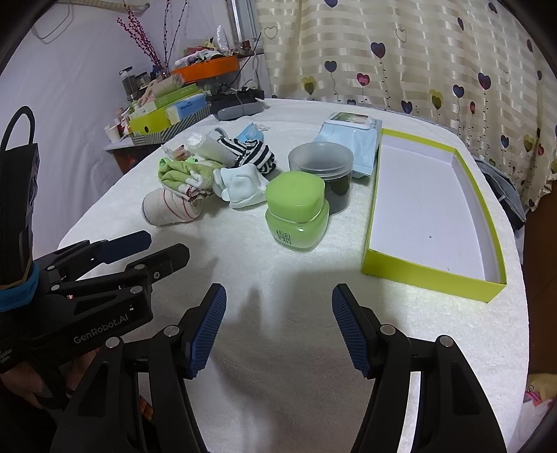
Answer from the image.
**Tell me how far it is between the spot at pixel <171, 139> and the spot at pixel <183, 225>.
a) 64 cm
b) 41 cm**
b

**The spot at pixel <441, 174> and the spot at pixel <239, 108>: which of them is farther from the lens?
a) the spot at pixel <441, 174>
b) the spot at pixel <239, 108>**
b

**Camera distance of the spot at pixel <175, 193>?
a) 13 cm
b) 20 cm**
b

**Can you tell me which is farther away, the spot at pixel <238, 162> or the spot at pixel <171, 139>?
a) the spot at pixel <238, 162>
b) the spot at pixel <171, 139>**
b

